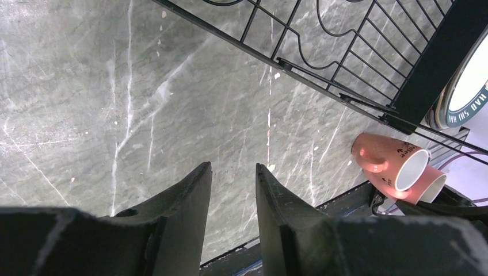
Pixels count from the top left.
How far should I advance the hand so its fingertips are level with the smaller mug located at x=434, y=176? -> Approximately 4.2 inches
Determine the left-right offset of the smaller mug located at x=434, y=176 from the fingertips. -> 11.2 inches to the right
To center the gripper on the pink mug located at x=388, y=157, go left or right? -> Right
Along the line the hand is pointing, how far ahead of the fingertips does the pink mug located at x=388, y=157 lie? -> Approximately 4.5 inches
